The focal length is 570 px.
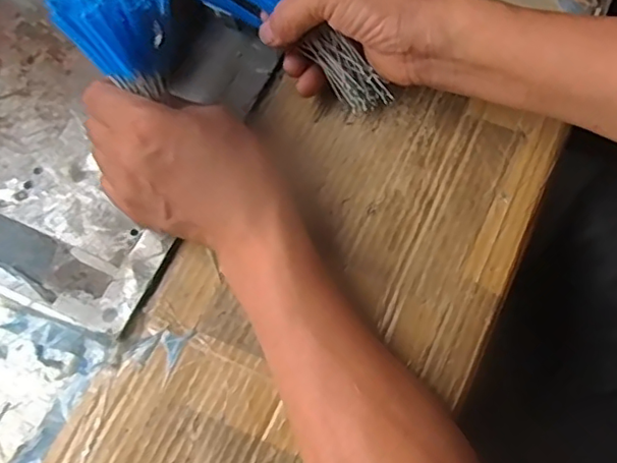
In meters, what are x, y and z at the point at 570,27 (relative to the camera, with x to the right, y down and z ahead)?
(0.149, -0.116, 0.306)

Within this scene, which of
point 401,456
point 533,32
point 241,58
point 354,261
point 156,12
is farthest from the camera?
point 241,58

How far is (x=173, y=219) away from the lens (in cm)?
36.3

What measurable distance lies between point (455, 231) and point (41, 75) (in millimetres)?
320

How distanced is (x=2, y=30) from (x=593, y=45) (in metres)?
0.421

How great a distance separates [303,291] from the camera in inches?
12.85

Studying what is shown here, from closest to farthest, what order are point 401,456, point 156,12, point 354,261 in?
point 401,456 → point 156,12 → point 354,261

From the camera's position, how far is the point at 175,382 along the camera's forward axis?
14.84 inches

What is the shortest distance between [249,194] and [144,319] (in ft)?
0.380

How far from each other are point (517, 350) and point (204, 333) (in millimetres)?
244

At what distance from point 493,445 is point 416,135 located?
0.806 feet

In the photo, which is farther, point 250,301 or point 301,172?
point 301,172

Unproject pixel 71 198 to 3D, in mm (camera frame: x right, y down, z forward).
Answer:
(-155, -21, 420)

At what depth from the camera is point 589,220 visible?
426 mm

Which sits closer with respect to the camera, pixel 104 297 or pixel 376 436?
pixel 376 436

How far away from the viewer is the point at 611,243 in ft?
1.382

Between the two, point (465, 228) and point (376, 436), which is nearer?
point (376, 436)

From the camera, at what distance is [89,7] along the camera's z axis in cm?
32.9

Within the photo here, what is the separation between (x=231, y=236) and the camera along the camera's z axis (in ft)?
1.152

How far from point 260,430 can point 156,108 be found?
201 millimetres

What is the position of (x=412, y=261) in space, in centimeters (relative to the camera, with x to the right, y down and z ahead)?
(7.1, 2.0, 38.0)

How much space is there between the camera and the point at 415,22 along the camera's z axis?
1.095ft

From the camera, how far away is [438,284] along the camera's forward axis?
373 mm
